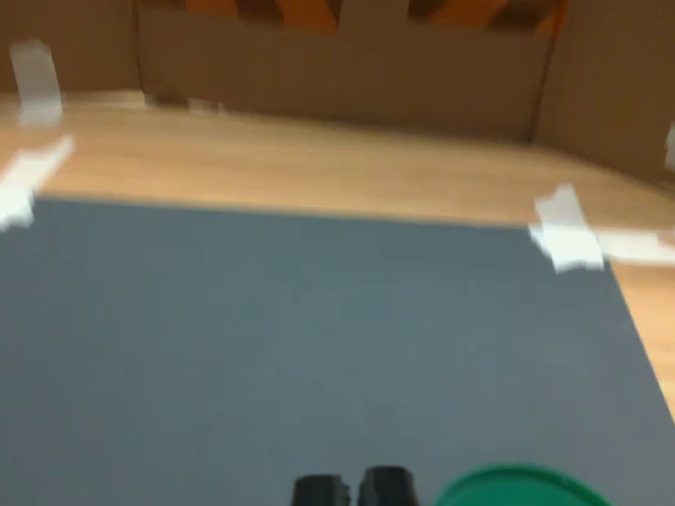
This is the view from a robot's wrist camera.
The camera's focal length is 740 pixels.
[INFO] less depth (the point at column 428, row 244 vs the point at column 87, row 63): point at column 428, row 244
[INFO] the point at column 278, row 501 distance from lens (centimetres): 31
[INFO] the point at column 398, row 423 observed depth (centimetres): 35
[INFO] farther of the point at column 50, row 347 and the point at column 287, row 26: point at column 287, row 26
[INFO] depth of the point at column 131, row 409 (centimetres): 35
